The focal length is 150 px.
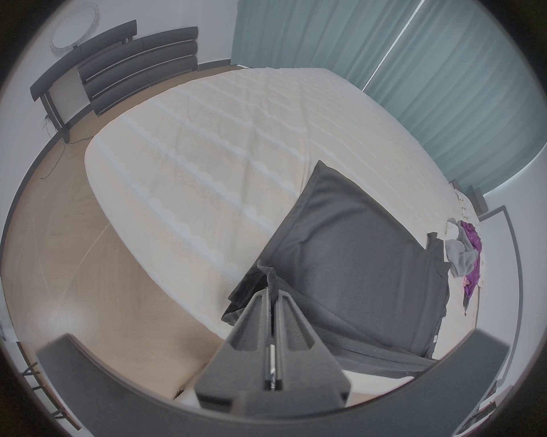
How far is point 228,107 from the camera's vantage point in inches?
11.33

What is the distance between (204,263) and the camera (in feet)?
0.548

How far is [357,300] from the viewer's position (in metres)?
0.193

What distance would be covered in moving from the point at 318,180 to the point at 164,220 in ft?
0.838

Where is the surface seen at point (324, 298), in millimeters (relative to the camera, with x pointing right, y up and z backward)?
(72, -111, -183)

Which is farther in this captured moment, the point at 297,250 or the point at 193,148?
the point at 193,148

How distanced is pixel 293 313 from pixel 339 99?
758 mm

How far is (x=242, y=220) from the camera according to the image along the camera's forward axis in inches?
7.85

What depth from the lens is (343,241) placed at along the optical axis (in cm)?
22.6

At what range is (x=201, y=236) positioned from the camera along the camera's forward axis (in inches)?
6.94

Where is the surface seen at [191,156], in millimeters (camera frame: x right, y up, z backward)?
(-135, 101, -213)

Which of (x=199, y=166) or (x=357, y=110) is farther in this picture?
(x=357, y=110)

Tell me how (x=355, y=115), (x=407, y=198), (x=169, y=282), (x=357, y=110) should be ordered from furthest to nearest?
1. (x=357, y=110)
2. (x=355, y=115)
3. (x=407, y=198)
4. (x=169, y=282)

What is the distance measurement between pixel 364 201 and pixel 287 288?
23.6 centimetres

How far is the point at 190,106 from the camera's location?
260 mm

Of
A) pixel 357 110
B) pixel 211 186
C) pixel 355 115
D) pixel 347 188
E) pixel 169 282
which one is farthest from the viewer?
pixel 357 110

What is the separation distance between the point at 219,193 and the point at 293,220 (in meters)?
0.113

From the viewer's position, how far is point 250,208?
0.684ft

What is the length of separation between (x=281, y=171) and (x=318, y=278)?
0.591 ft

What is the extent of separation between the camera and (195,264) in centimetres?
16.3

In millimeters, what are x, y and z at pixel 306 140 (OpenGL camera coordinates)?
(74, 171, -296)

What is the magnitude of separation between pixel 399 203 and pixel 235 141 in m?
0.430

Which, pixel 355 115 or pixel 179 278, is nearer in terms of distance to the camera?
pixel 179 278
